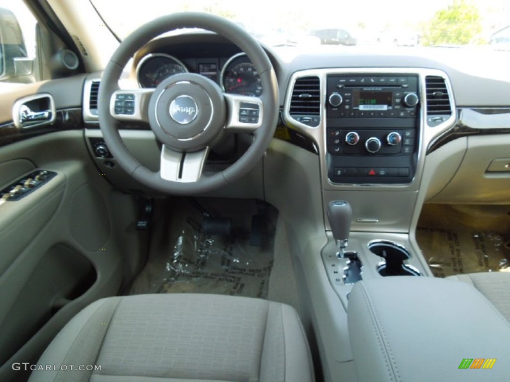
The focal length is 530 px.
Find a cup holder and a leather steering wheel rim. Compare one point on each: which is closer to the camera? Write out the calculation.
Cup holder: pixel (392, 258), depth ≈ 127.4 cm
Leather steering wheel rim: pixel (264, 98), depth ≈ 108.0 cm
Depths: 108.0 < 127.4
Closer: leather steering wheel rim
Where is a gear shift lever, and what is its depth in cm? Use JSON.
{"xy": [340, 223], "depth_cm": 118.9}
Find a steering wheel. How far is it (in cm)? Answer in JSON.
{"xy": [188, 111], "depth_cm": 108.0}
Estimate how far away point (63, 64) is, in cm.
141.5
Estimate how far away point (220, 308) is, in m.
1.048
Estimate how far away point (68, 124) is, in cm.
135.6
